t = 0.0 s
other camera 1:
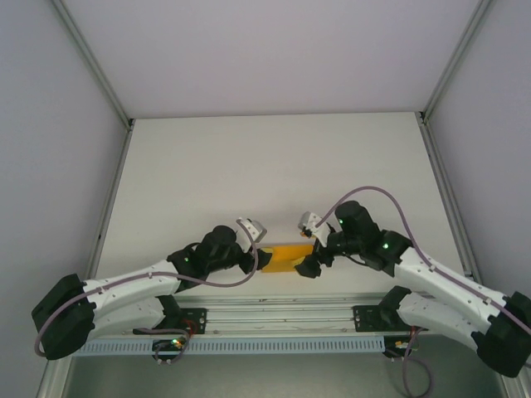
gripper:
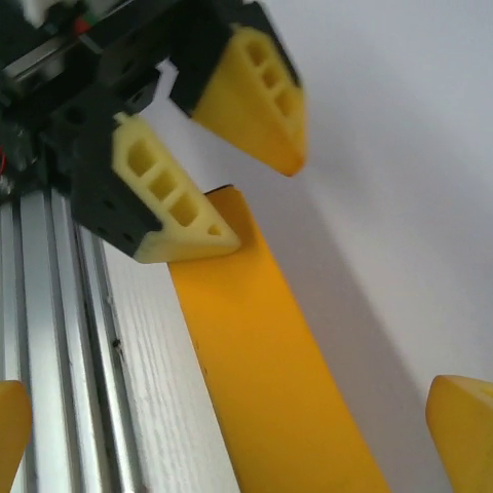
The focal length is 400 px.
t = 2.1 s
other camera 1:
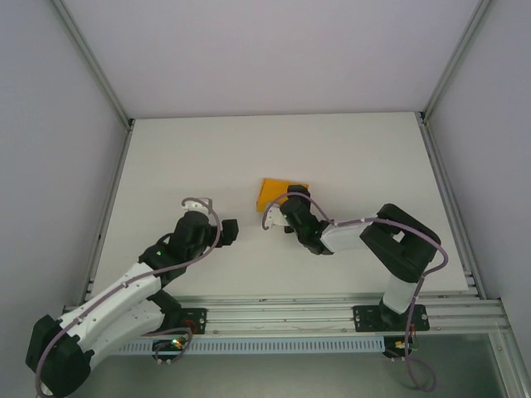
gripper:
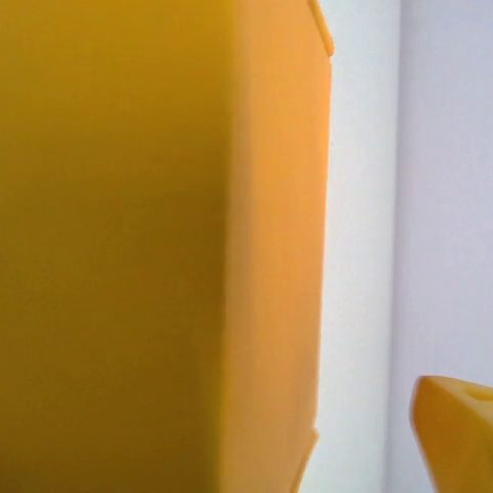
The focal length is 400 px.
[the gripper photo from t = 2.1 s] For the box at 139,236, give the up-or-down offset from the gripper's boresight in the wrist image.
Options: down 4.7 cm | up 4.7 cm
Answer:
up 4.7 cm
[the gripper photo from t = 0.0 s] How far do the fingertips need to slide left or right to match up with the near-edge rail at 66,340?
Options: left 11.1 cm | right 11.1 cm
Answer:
left 11.1 cm
